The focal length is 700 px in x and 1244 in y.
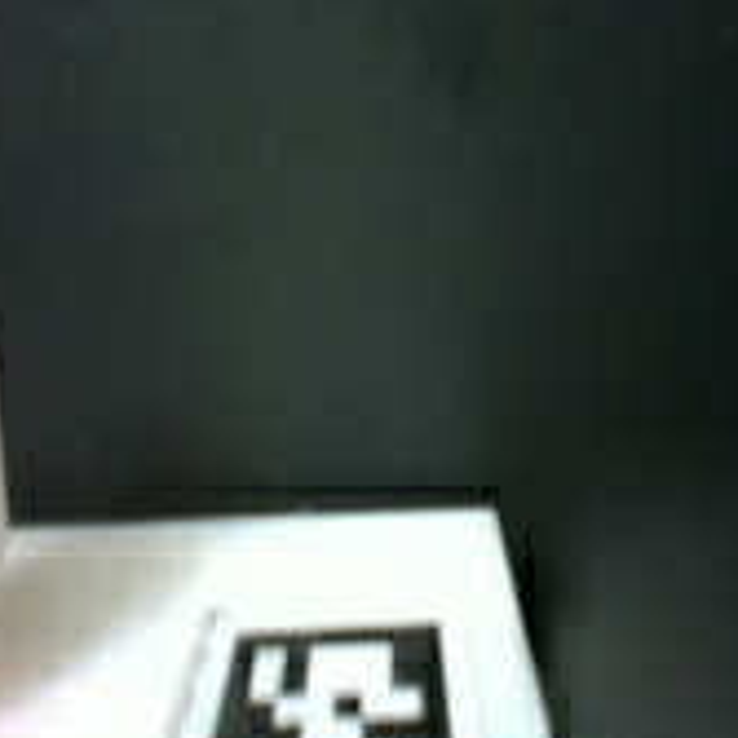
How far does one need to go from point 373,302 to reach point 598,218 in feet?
0.091

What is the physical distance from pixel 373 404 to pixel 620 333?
31 mm

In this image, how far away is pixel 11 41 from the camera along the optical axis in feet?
0.271

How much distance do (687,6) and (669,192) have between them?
0.46 inches

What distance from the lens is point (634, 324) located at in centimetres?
8.4

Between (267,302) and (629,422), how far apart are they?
4.6cm

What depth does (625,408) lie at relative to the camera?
8.6 cm

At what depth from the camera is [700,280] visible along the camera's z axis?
0.273ft

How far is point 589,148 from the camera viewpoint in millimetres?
82

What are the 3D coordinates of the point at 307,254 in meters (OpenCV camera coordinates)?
(-0.007, -0.008, 0.085)

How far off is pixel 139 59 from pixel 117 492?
1.19 inches

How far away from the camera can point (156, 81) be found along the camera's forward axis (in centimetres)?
8.3

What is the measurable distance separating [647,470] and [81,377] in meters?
0.071

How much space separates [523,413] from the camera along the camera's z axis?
0.086m

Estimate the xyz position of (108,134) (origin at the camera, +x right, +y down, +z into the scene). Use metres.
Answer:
(-0.030, -0.015, 0.084)

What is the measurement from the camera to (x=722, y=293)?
8.3 centimetres

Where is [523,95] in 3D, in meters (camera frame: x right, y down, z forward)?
(0.018, -0.018, 0.081)

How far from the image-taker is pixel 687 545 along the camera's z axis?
8.8cm
